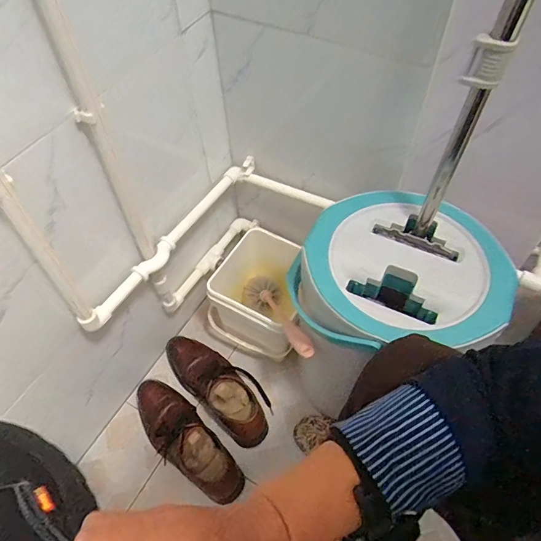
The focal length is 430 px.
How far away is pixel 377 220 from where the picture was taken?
624mm

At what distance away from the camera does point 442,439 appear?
0.321 meters

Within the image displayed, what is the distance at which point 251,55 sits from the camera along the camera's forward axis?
68.9cm

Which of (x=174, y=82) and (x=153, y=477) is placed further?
(x=153, y=477)

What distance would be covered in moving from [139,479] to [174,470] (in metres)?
0.065

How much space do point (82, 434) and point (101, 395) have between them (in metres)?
0.074

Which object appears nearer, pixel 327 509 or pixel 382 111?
pixel 327 509

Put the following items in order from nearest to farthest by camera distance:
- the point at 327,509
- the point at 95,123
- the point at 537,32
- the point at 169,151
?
the point at 327,509 < the point at 537,32 < the point at 95,123 < the point at 169,151

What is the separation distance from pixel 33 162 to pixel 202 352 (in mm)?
504

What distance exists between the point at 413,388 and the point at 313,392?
55.5cm

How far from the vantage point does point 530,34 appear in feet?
1.312

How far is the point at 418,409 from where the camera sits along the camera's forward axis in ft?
1.092

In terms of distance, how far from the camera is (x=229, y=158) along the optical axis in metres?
0.861

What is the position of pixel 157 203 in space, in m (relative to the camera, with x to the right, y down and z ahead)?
(-0.246, -0.145, 0.927)

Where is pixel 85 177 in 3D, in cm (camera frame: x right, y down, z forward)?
(-24.6, -12.3, 56.5)

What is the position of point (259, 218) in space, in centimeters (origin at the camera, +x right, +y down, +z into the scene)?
(-2.6, -11.7, 96.1)

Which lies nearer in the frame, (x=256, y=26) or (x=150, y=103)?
(x=256, y=26)

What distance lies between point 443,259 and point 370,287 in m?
0.111

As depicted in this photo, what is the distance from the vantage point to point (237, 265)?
3.050 ft

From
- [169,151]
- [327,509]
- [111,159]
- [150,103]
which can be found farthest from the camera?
[169,151]

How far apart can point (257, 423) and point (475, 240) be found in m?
0.515

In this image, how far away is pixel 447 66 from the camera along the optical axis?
546 mm

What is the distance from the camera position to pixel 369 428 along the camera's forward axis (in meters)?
0.333
